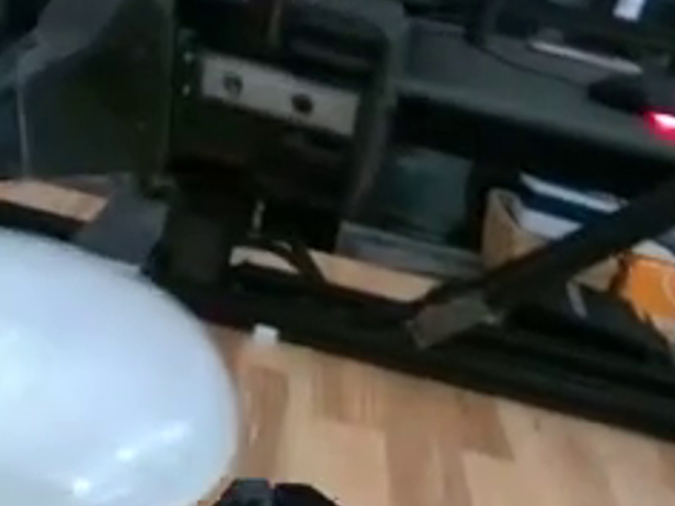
- farther from viewpoint point <250, 4> vs point <659, 367>: Point <659, 367>.
- depth reading for point <507, 238>: 301.1 centimetres.
- point <290, 393> distance from point <278, 307>: 7.8 centimetres.
- point <278, 307> distance to camera: 59.3 centimetres.
- distance from camera to point <398, 38>: 23.8 centimetres.
- d(point <507, 238>, point <267, 90>): 281.1 centimetres.
- point <267, 90> z distance from camera: 24.8 centimetres.
- Euclidean distance point <659, 367> to point <250, 4>: 50.0 centimetres.
